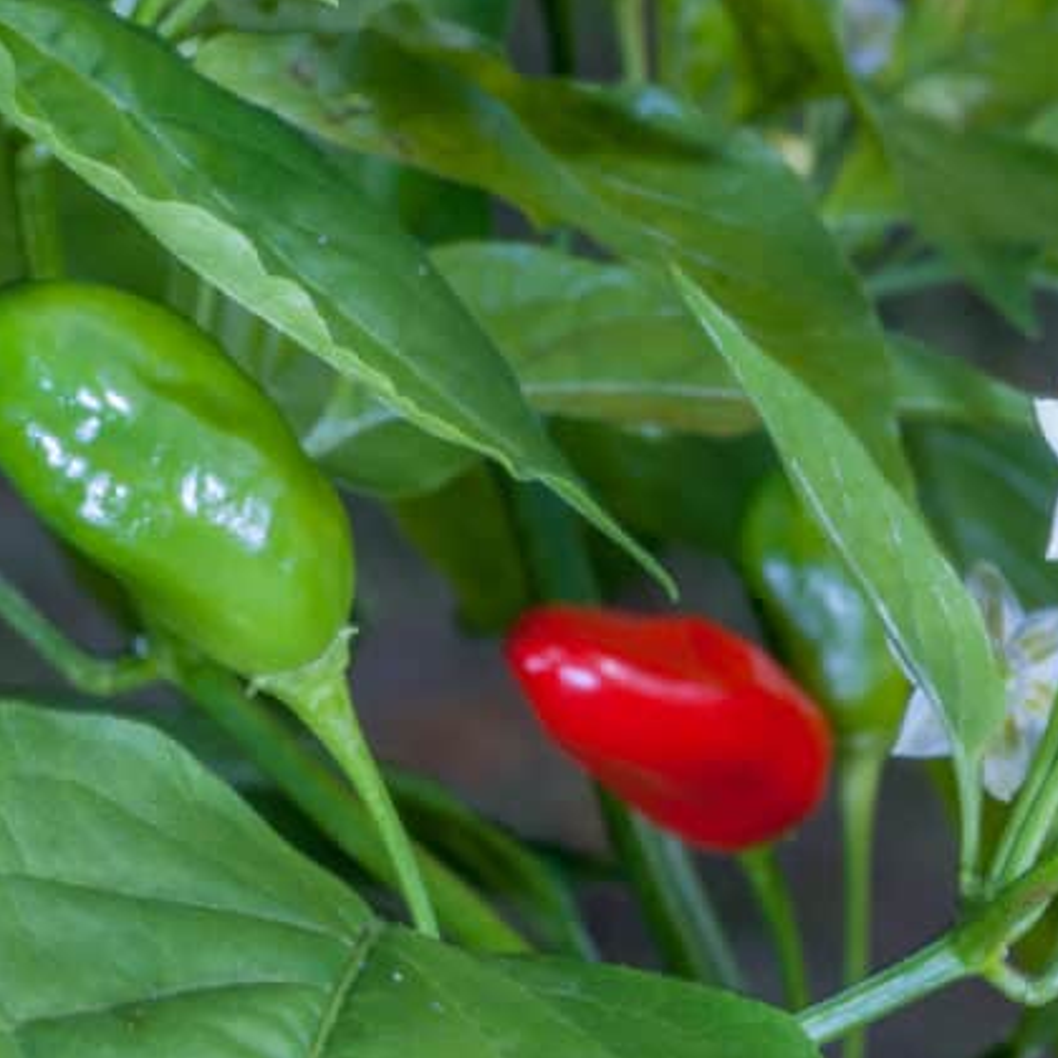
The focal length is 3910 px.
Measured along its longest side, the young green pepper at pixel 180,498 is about 63 millimeters.
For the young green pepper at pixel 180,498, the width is 20 millimeters.
